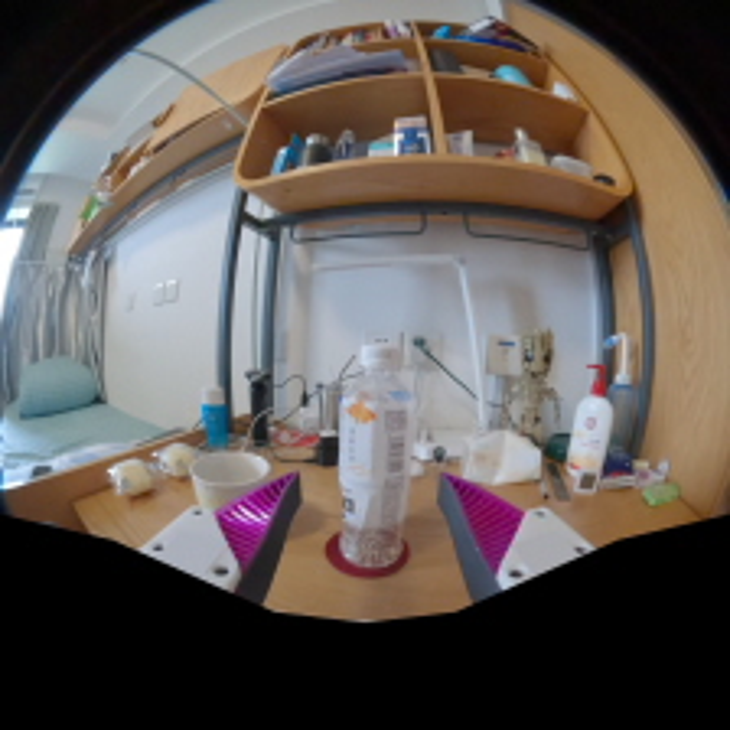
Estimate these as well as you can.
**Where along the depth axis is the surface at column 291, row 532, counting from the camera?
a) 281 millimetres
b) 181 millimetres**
a) 281 millimetres

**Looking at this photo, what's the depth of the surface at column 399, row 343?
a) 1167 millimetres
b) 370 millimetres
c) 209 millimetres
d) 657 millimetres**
d) 657 millimetres

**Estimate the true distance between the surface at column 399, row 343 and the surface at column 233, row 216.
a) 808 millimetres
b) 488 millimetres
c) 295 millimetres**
b) 488 millimetres

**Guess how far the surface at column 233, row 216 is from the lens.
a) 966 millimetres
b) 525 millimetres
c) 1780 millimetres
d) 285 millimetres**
b) 525 millimetres

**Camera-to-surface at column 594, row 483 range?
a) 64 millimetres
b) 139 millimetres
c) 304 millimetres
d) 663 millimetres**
c) 304 millimetres

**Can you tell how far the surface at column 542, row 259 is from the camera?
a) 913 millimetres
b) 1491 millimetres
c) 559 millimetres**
c) 559 millimetres

